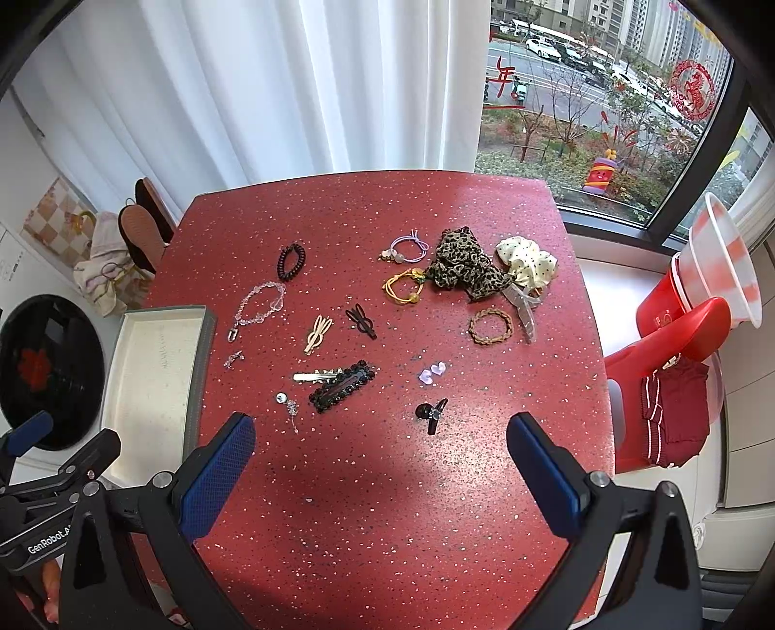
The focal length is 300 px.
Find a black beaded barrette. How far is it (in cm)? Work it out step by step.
Location: (359, 372)
Edge pixels: (314, 405), (369, 366)
Span in the image = √((369 − 314)² + (405 − 366)²) = 67 px
True span ≈ 8.0 cm
Distance from the camera = focal length × true span ÷ span in the image = 300 × 8.0 ÷ 67 = 35.8 cm
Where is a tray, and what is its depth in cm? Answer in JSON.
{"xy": [154, 388], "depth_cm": 35.6}
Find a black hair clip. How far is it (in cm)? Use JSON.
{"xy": [364, 324], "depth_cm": 37.2}
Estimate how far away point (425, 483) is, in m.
0.297
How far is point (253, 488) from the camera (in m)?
0.302
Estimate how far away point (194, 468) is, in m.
0.071
